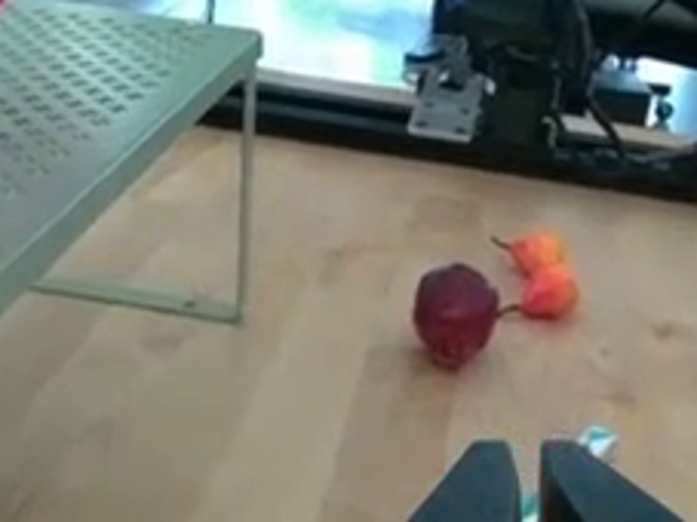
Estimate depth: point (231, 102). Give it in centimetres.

Depth: 81.1 centimetres.

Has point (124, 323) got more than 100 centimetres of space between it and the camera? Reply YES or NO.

NO

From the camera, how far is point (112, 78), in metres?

Somewhere near 0.396 metres.

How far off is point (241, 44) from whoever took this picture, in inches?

18.2 inches from the camera.

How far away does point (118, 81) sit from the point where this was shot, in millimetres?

It's 392 millimetres away.

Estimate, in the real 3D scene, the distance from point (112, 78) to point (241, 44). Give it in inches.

I get 3.3 inches.

